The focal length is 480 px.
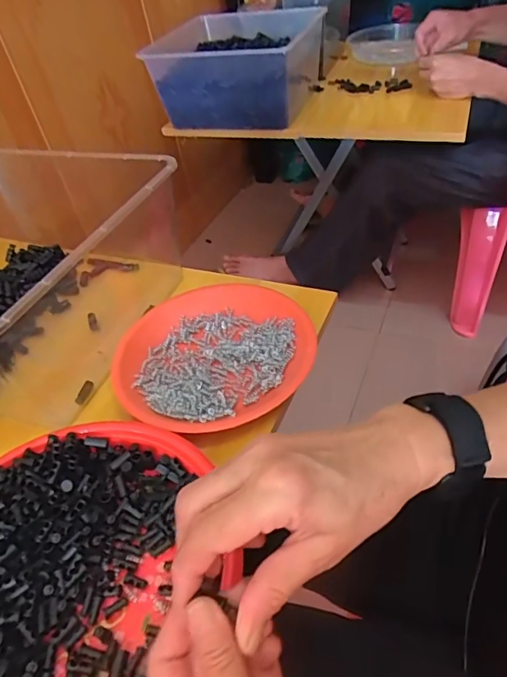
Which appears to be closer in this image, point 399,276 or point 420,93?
point 420,93

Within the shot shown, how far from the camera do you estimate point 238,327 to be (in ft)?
1.699

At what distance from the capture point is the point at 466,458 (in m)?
0.255

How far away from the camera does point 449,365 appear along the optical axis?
111.9 centimetres

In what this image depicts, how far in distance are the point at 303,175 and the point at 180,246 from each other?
54.2 centimetres

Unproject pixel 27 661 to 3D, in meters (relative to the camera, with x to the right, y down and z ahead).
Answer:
(-0.139, 0.199, 0.304)

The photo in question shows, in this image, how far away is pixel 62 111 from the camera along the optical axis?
1032mm

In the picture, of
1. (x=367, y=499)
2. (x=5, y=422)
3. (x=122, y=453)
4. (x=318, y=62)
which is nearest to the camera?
(x=367, y=499)

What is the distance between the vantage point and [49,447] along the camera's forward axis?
401mm

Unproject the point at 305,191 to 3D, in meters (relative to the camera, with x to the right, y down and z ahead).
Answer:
(0.185, -0.517, 1.667)

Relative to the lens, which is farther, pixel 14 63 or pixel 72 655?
pixel 14 63

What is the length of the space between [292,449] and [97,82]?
1103 mm

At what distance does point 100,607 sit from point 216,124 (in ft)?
2.868

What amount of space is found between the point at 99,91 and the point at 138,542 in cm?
105.2

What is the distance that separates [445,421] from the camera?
0.266 metres

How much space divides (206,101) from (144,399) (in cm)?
69.7

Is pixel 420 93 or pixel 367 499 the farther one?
pixel 420 93

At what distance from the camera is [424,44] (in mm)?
985

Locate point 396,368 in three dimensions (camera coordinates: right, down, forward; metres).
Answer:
(0.342, 0.072, 1.119)

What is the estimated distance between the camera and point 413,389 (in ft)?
3.571

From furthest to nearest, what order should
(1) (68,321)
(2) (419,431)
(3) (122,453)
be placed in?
1. (1) (68,321)
2. (3) (122,453)
3. (2) (419,431)

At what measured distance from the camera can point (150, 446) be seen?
1.317ft

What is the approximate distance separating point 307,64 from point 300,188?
24.14 inches
